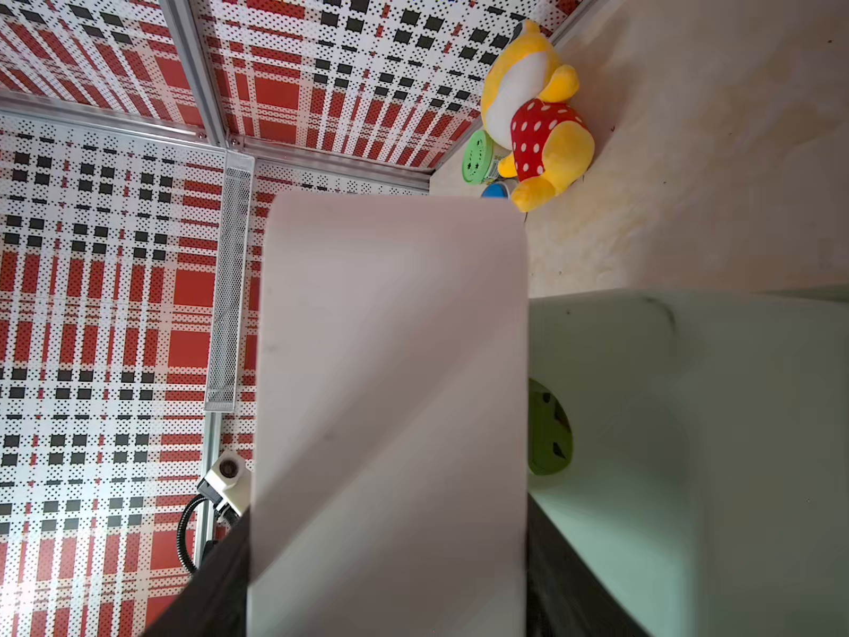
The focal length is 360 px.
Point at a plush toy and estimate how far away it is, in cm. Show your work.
Pixel: (533, 125)
Endpoints: (511, 42), (560, 192)
Size in pixels = sqrt((560 - 511)^2 + (192 - 42)^2) = 158 px
Physical size: about 16.5 cm
Depth = focal length * physical size / size in pixels = 360 * 16.5 / 158 = 37.6 cm
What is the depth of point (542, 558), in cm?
7.4
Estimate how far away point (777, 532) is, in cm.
9.9
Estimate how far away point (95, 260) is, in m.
0.68
